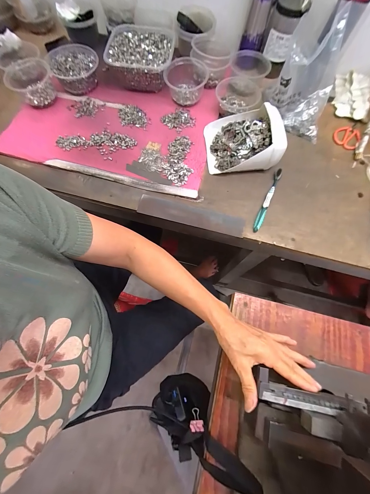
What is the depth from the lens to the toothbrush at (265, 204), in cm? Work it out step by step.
Edges: (279, 168), (254, 232)
Real size across the line of sight ≈ 16.6 cm
Apparent size = √((279 − 254)² + (232 − 168)²) = 69 px
Focal length ≈ 200 px
Distance from the camera = focal length × real size ÷ apparent size = 200 × 16.6 ÷ 69 = 48.1 cm
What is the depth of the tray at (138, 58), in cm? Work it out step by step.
Edges: (102, 57), (172, 57)
Real size across the line of sight ≈ 19.8 cm
Apparent size = 172 − 102 = 70 px
Distance from the camera = focal length × real size ÷ apparent size = 200 × 19.8 ÷ 70 = 56.6 cm
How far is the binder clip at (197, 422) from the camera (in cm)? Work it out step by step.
Edges: (195, 407), (197, 432)
Real size across the line of sight ≈ 5.2 cm
Apparent size = √((197 − 195)² + (432 − 407)²) = 25 px
Distance from the camera = focal length × real size ÷ apparent size = 200 × 5.2 ÷ 25 = 41.6 cm
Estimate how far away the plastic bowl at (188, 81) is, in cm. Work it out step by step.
Edges: (186, 57), (186, 106)
Real size across the line of sight ≈ 13.5 cm
Apparent size = 106 − 57 = 49 px
Distance from the camera = focal length × real size ÷ apparent size = 200 × 13.5 ÷ 49 = 55.1 cm
